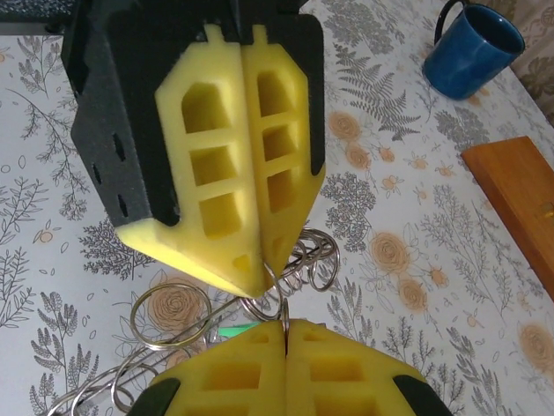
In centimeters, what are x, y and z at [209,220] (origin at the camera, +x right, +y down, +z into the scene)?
(-1.6, 0.3, 7.9)

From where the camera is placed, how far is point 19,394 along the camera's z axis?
198 millimetres

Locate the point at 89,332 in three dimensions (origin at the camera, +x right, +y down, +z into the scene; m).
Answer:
(-0.121, 0.080, 0.221)

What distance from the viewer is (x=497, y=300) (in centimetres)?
33.5

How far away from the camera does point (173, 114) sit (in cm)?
6.4

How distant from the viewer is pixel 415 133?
1.346ft

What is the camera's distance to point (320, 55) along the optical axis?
8.5cm

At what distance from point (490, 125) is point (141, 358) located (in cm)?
50.2

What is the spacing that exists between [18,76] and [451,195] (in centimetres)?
43.3

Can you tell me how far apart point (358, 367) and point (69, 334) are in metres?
0.215

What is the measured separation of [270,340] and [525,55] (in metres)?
0.692

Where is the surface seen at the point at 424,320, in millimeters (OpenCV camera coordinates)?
(129, 99, 299)

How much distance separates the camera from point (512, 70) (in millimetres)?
576

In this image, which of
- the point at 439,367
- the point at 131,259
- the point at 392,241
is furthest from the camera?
the point at 392,241

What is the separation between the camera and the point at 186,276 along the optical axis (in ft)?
0.837

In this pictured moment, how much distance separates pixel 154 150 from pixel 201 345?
0.207 metres

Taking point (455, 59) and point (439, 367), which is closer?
point (439, 367)

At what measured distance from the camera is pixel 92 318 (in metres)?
0.225

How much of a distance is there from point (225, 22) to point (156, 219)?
4.1cm

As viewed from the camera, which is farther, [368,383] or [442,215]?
[442,215]

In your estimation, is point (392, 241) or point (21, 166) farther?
point (392, 241)

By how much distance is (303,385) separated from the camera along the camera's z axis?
0.061 metres

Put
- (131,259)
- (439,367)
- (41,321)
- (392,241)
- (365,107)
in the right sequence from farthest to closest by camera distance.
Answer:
(365,107) → (392,241) → (439,367) → (131,259) → (41,321)
